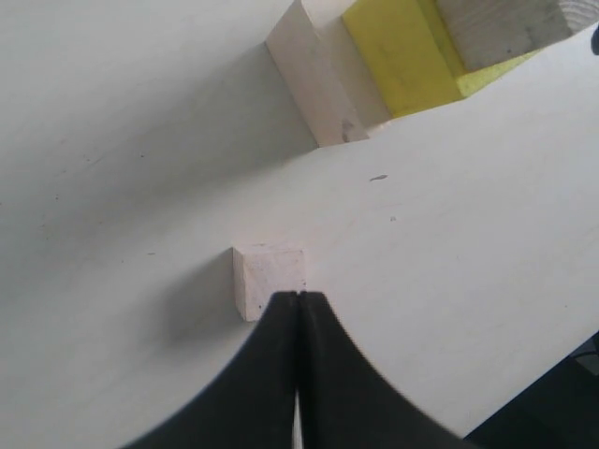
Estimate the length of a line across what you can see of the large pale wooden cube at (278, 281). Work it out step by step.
Physical size ≈ 4.6 cm
Opposite edges: (234, 284), (305, 280)
Apparent size = √((305 − 234)² + (284 − 280)²) = 71 px
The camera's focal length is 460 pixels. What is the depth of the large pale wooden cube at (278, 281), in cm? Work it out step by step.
Depth = focal length × physical size ÷ apparent size = 460 × 4.6 ÷ 71 = 29.8 cm
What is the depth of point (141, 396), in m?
0.294
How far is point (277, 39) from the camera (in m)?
0.283
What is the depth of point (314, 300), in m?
0.110
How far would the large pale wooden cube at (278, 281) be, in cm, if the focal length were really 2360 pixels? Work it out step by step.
Depth = focal length × physical size ÷ apparent size = 2360 × 4.6 ÷ 71 = 152.9 cm
